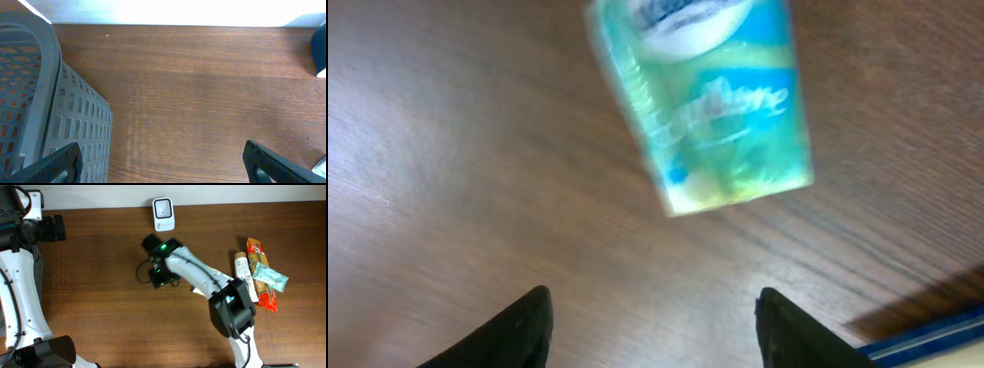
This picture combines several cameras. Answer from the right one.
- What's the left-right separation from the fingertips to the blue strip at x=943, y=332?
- right 140 mm
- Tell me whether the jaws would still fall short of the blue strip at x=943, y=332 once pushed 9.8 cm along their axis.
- no
